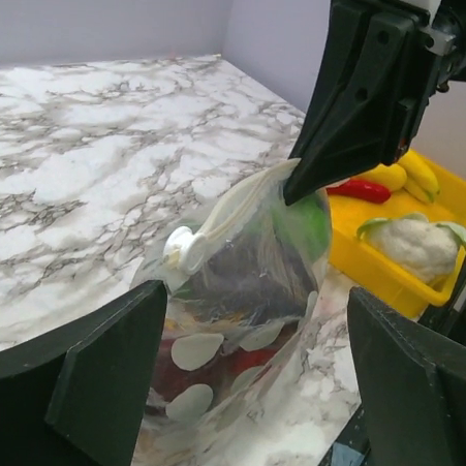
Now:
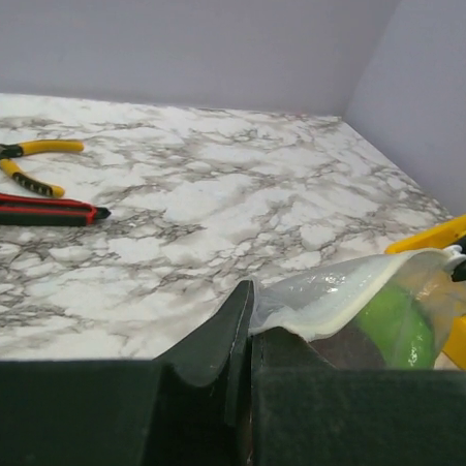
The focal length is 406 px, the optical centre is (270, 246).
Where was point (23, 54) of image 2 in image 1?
out of view
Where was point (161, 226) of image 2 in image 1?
[33, 211]
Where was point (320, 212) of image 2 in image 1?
[211, 162]
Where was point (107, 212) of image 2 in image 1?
out of view
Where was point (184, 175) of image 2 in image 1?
[50, 147]
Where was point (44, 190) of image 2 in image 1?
out of view
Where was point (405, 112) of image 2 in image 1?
[283, 41]
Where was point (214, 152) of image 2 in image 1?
[82, 115]
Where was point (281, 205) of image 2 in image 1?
[168, 161]
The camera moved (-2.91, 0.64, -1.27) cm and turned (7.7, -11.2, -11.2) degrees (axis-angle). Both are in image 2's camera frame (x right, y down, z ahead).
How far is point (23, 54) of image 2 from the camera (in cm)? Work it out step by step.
Same point in image 1: out of view, so can't triangulate
Depth ≈ 57.8 cm
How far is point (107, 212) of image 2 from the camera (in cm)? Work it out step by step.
Same point in image 1: out of view, so can't triangulate
Depth ≈ 46.6 cm
